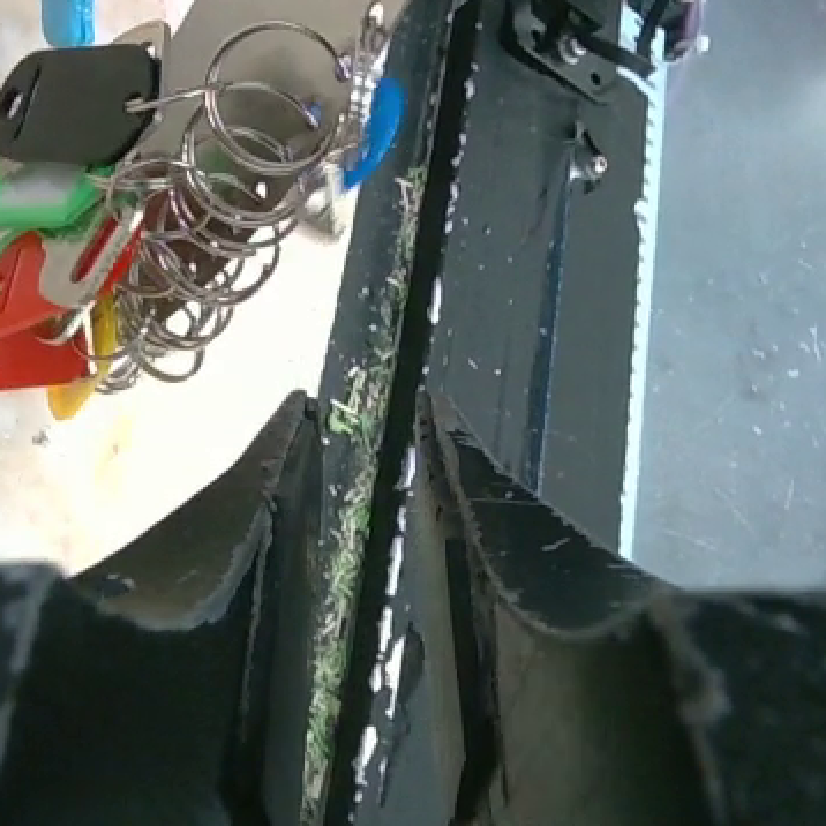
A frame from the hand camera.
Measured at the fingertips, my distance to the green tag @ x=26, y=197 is 0.075 meters.
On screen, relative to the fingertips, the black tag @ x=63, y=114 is higher.
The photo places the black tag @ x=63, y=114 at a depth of 0.162 meters.
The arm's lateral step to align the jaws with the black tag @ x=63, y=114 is 0.056 meters left.
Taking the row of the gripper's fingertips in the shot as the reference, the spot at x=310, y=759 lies below it.
